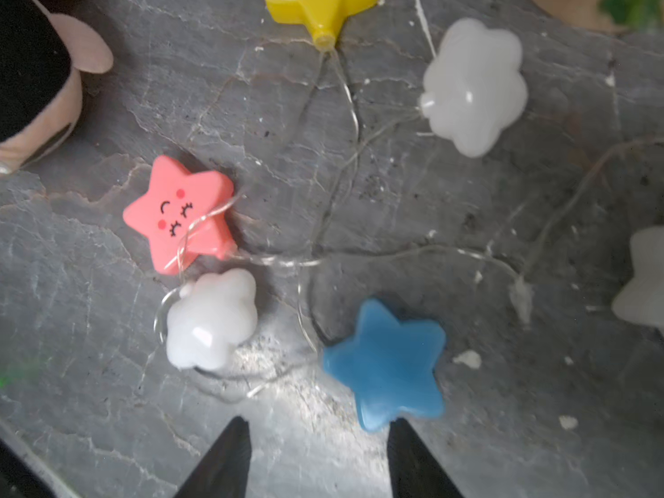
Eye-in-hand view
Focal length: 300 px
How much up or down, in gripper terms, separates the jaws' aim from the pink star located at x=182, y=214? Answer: 39mm up
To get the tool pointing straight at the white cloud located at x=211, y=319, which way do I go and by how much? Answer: 54mm to the left / 2mm up
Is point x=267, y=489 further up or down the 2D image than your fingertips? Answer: Down
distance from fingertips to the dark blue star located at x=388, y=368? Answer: 53mm
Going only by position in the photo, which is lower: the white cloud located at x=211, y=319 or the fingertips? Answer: The fingertips
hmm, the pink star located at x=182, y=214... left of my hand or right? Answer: Left
